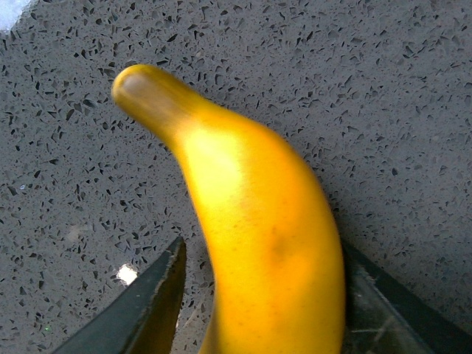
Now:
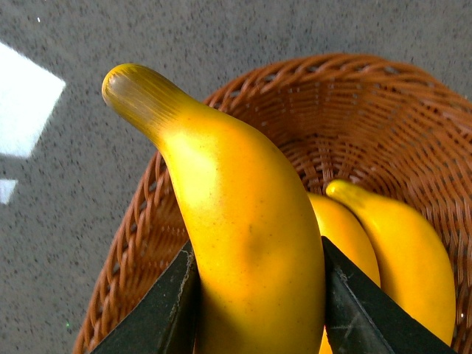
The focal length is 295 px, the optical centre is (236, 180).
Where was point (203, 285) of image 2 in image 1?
on the gripper
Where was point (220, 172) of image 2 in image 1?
moved
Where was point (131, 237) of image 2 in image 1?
out of view
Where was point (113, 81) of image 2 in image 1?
moved
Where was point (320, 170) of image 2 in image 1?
out of view
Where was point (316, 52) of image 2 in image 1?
out of view
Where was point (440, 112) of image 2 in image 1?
out of view
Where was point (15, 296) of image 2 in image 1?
out of view
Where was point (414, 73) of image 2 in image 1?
out of view
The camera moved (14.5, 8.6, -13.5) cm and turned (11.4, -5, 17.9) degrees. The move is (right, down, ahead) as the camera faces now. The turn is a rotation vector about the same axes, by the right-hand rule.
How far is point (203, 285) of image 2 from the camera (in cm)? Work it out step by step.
In image 1: it moves with the camera, so can't triangulate
Depth ≈ 8.1 cm
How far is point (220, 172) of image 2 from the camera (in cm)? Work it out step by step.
In image 1: it moved, so can't triangulate
Depth ≈ 7.8 cm
